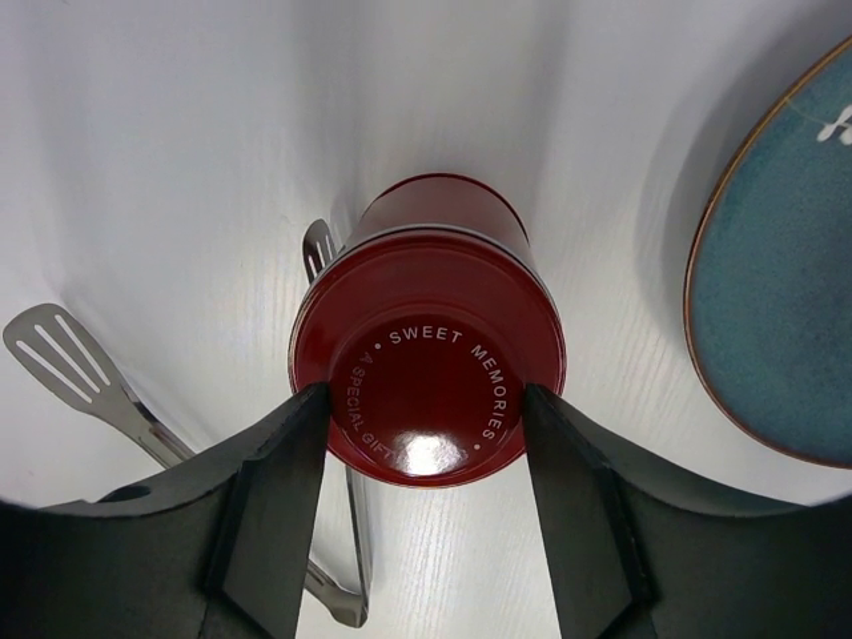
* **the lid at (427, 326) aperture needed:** 2.7 inches
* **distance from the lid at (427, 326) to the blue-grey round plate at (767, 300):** 7.3 inches
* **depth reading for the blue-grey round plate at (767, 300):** 9.3 inches
